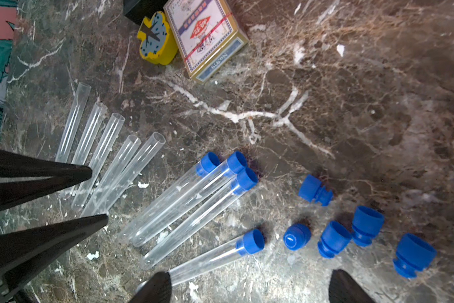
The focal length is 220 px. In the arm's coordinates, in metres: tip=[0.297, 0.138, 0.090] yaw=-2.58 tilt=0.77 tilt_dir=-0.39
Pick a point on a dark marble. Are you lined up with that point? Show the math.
Dark marble: pixel (412, 48)
Spot straight below the gripper: (292, 249)
Error right in the picture ≈ 0.074 m
Error up in the picture ≈ 0.118 m
Picture right, in the arm's axes = (cos(yaw), sin(yaw)) = (cos(-2.58), sin(-2.58)) = (-0.846, -0.533)
Picture up, in the arm's axes = (-sin(yaw), cos(yaw)) = (0.533, -0.846)
Move = error right · picture right + error up · picture up = 0.074 · (-0.846, -0.533) + 0.118 · (0.533, -0.846) = (0.000, -0.139) m
Goal = tip + move = (0.297, 0.138) + (0.000, -0.139) = (0.297, -0.001) m
Length of the move = √(0.000² + (-0.139)²) = 0.139 m
Lined up (within 0.02 m)? 0.139 ≥ 0.02, so no
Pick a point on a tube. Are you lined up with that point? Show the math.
Tube: pixel (246, 180)
Spot straight below the gripper: (292, 249)
Error right in the picture ≈ -0.038 m
Error up in the picture ≈ 0.043 m
Picture right, in the arm's axes = (cos(yaw), sin(yaw)) = (cos(-2.58), sin(-2.58)) = (-0.846, -0.533)
Picture up, in the arm's axes = (-sin(yaw), cos(yaw)) = (0.533, -0.846)
Move = error right · picture right + error up · picture up = -0.038 · (-0.846, -0.533) + 0.043 · (0.533, -0.846) = (0.055, -0.016) m
Goal = tip + move = (0.297, 0.138) + (0.055, -0.016) = (0.352, 0.122) m
Length of the move = √(0.055² + (-0.016)²) = 0.057 m
Lined up (within 0.02 m)? 0.057 ≥ 0.02, so no
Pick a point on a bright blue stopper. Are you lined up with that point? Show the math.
Bright blue stopper: pixel (297, 236)
Spot straight below the gripper: (292, 249)
Error right in the picture ≈ 0.003 m
Error up in the picture ≈ 0.008 m
Picture right, in the arm's axes = (cos(yaw), sin(yaw)) = (cos(-2.58), sin(-2.58)) = (-0.846, -0.533)
Picture up, in the arm's axes = (-sin(yaw), cos(yaw)) = (0.533, -0.846)
Move = error right · picture right + error up · picture up = 0.003 · (-0.846, -0.533) + 0.008 · (0.533, -0.846) = (0.002, -0.008) m
Goal = tip + move = (0.297, 0.138) + (0.002, -0.008) = (0.299, 0.130) m
Length of the move = √(0.002² + (-0.008)²) = 0.008 m
Lined up (within 0.02 m)? 0.008 < 0.02, so yes
